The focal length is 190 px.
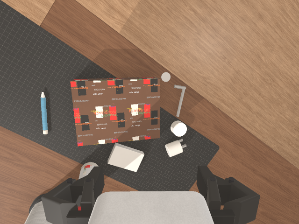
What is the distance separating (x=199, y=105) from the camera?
0.565 metres

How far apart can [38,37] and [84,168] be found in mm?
335

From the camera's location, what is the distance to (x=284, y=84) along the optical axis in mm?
1510

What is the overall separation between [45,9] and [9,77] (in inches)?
31.70

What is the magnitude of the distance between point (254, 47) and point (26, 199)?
155.2 centimetres

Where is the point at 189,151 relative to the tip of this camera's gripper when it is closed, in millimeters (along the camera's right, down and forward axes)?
(123, 65, 419)

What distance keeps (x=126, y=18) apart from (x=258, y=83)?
3.525 feet

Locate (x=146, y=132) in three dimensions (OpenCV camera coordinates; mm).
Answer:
(-8, 51, 481)

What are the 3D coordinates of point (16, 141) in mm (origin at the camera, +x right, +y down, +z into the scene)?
(-332, 74, 477)

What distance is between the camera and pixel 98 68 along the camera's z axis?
18.79 inches

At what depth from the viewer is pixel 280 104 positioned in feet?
5.077

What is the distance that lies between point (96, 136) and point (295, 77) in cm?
169.4

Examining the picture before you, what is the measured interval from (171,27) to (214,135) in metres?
0.866

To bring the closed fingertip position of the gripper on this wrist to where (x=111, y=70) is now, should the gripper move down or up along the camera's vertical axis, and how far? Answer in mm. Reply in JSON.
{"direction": "up", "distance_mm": 163}

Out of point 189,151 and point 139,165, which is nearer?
point 139,165

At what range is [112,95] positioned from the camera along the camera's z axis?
1.443 feet

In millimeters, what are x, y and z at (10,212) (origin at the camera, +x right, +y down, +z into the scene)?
(-375, 270, 516)

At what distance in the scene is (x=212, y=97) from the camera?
4.580ft

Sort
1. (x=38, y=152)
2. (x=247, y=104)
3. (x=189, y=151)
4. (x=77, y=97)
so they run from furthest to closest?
(x=247, y=104), (x=189, y=151), (x=38, y=152), (x=77, y=97)

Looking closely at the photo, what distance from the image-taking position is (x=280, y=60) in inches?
56.97

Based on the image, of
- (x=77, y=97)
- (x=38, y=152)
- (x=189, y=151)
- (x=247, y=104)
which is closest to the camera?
(x=77, y=97)

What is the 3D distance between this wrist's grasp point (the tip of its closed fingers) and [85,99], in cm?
30.4

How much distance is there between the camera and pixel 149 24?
3.864 feet

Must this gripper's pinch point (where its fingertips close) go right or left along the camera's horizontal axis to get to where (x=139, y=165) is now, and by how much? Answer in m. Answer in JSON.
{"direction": "left", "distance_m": 0.029}

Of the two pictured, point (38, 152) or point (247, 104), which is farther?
point (247, 104)

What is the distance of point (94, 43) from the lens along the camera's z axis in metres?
0.462
